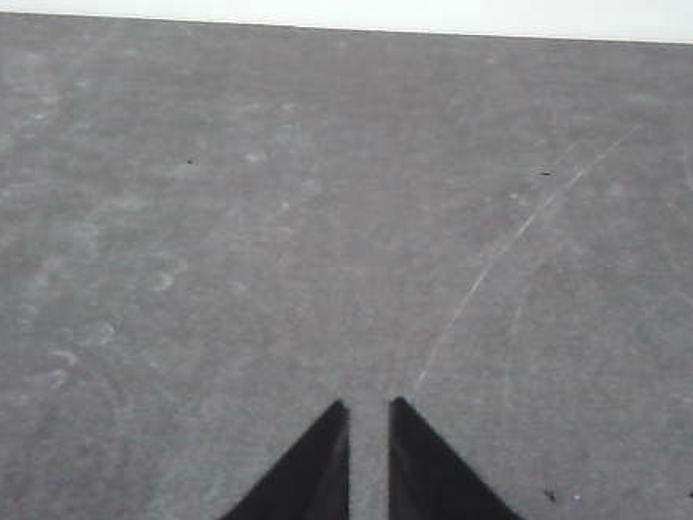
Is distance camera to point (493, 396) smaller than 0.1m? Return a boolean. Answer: False
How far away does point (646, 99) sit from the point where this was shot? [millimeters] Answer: 579mm, roughly.
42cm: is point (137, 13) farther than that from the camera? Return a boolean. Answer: True
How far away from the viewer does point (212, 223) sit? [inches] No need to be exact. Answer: 15in.
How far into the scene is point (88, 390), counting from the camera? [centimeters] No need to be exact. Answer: I'd say 28cm.
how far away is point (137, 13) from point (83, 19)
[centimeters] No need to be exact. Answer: ~5cm
